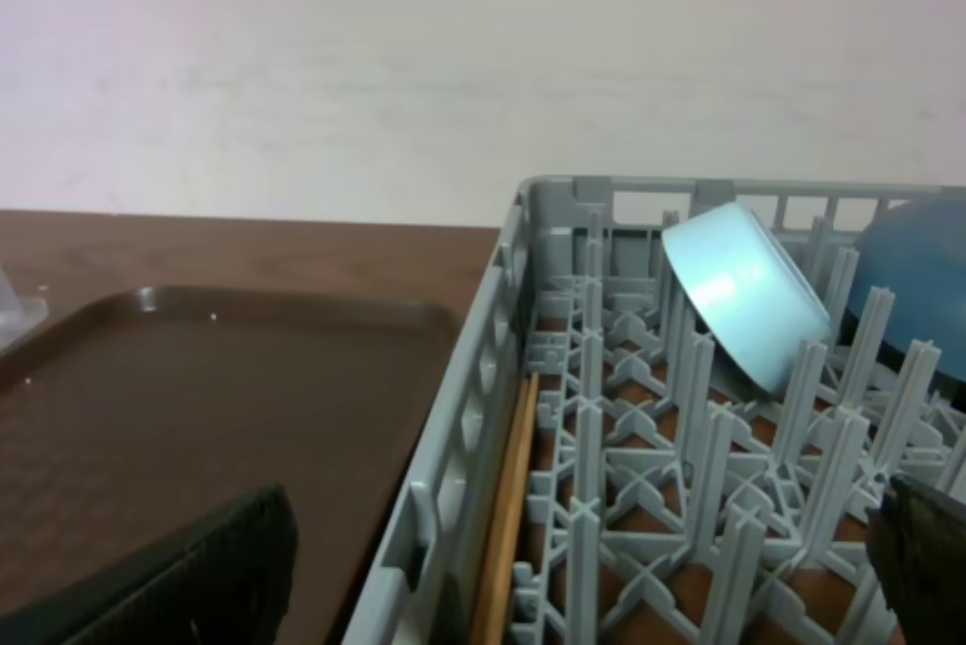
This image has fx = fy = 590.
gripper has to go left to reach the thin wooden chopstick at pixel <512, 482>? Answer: yes
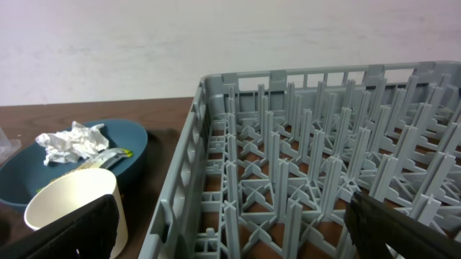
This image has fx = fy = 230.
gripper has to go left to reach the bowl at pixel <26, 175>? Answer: yes
